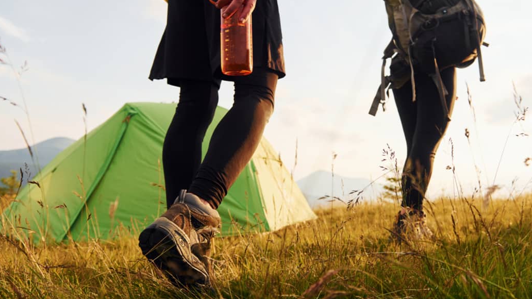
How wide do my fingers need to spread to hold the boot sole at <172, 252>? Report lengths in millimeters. Roughly 91 millimeters.
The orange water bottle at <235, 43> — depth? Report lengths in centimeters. Roughly 125.2 centimeters.
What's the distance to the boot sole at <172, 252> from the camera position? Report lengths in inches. Roughly 40.9 inches.
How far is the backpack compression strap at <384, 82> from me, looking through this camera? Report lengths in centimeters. Roughly 214.1 centimeters.
